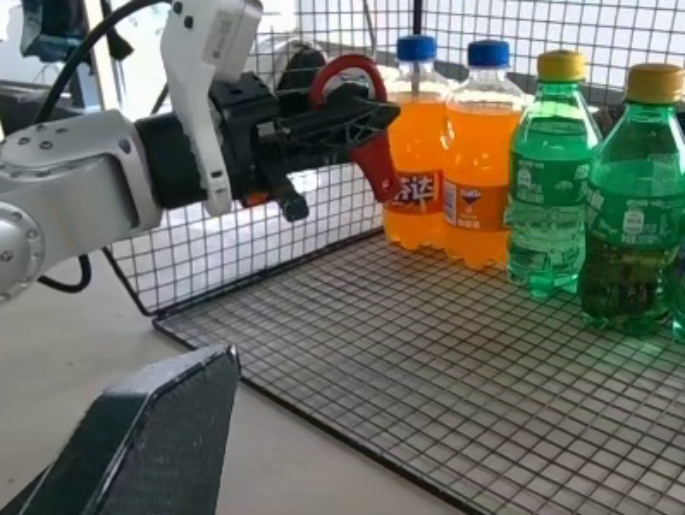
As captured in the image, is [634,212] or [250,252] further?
[250,252]

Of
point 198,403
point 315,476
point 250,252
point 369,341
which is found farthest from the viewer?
point 250,252

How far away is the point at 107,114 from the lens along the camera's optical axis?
347mm

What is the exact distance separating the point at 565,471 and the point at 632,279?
0.436 ft

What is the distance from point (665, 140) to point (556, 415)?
16.2 cm

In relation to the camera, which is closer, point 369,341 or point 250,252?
point 369,341

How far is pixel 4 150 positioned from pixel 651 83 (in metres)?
0.322

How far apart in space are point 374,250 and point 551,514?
0.298 m

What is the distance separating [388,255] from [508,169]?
0.126 m

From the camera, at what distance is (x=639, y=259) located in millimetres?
368

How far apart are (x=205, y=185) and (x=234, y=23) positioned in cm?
7.6

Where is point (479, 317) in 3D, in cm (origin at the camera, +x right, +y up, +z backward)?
(8.9, -3.8, -42.8)

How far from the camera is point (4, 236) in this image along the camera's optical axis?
11.98 inches

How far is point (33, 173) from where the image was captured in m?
0.316

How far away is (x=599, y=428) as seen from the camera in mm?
320

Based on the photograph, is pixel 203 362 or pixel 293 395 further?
pixel 293 395

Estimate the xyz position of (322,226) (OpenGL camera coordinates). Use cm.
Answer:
(-1.5, 2.6, -58.9)

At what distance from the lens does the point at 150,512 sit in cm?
7.1

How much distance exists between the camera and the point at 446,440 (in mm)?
320

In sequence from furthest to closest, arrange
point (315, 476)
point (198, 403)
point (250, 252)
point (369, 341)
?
point (250, 252)
point (369, 341)
point (315, 476)
point (198, 403)

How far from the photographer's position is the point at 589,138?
41.1 centimetres

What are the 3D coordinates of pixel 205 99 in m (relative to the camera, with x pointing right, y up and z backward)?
(-0.062, 0.073, -0.326)

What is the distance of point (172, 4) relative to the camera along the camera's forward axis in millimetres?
330
